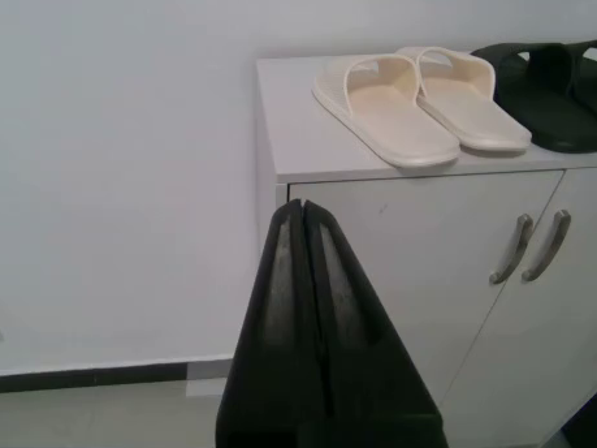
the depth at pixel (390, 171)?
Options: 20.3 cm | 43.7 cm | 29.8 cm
29.8 cm
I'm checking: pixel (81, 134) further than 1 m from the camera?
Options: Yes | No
No
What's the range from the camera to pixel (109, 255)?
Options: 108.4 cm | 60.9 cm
60.9 cm
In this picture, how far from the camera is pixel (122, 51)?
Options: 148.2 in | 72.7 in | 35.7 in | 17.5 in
17.5 in
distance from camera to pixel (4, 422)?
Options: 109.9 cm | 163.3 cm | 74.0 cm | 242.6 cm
74.0 cm
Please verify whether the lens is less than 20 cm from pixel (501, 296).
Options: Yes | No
No
